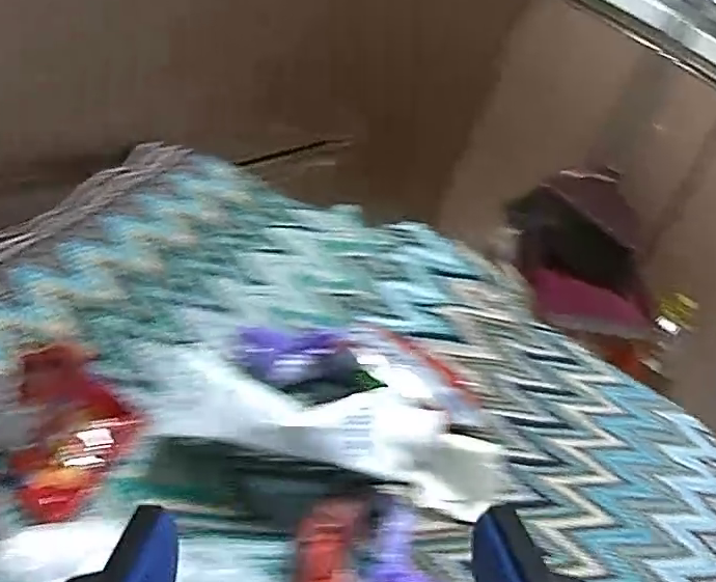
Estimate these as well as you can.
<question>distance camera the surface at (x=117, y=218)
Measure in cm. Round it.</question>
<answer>44 centimeters.</answer>
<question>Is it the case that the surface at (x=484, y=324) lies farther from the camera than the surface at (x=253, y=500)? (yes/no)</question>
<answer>Yes.</answer>
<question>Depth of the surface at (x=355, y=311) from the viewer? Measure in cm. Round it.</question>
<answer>45 centimeters.</answer>
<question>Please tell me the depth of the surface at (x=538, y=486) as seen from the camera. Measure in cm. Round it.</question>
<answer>37 centimeters.</answer>
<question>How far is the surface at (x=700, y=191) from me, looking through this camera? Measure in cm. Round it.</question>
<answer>115 centimeters.</answer>
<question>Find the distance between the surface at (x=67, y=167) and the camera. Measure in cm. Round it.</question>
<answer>47 centimeters.</answer>
